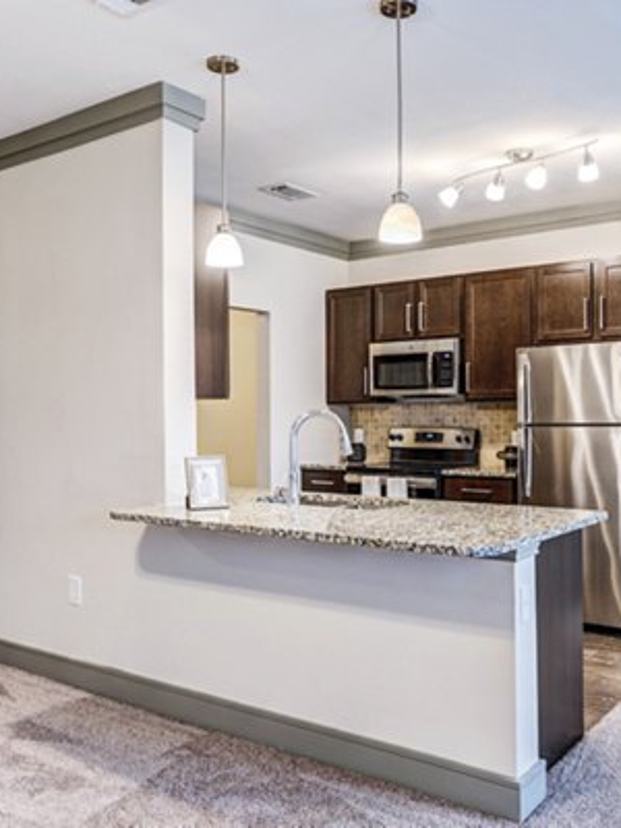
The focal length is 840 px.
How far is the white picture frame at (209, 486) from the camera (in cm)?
317.2
